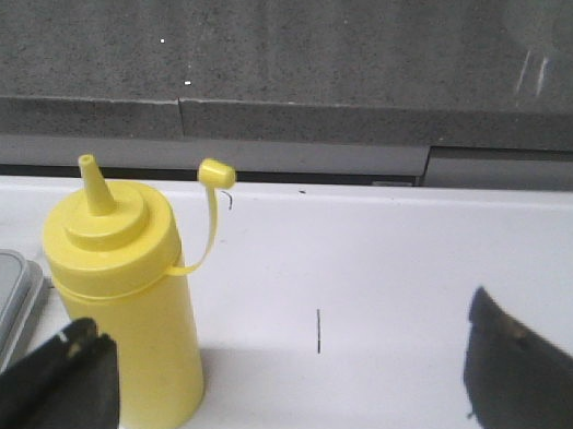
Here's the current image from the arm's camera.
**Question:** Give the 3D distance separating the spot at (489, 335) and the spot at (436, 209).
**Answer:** Roughly 41 centimeters.

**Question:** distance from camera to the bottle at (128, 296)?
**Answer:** Roughly 25 centimeters.

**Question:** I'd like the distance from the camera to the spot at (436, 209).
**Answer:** Roughly 50 centimeters.

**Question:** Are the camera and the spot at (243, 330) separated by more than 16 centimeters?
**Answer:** Yes.

